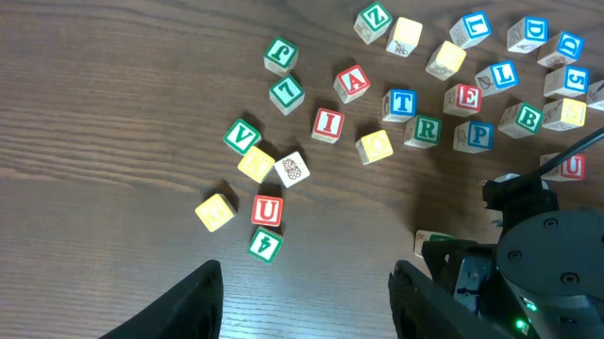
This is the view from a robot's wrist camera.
Input: After a left-right flip of the picture, where would the K-sided block at (x=495, y=79) sit relative to the yellow block at (x=257, y=163): left or right?
Output: left
Input: A graduated filter darkens the photo progressively toward its top edge. Which of the K-sided block at (x=495, y=79) or the yellow block at (x=257, y=163) gets darkened more?
Output: the K-sided block
Input: Should a gripper that must stay clear of the K-sided block at (x=495, y=79) avoid moving right from the yellow-faced cube at (x=214, y=211), as seen by the camera?
Output: yes
Input: Reading the photo row by row from the top, which of the yellow block at (x=257, y=163) or the K-sided block at (x=495, y=79) would you reach first?
Output: the K-sided block
